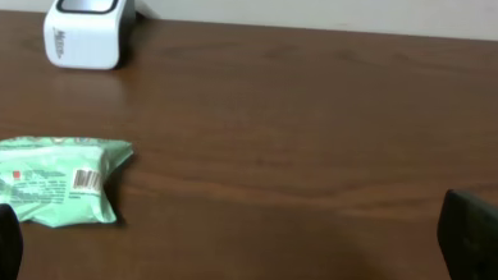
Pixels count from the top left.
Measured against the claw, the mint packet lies left.
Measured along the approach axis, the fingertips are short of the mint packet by 17.3 cm.
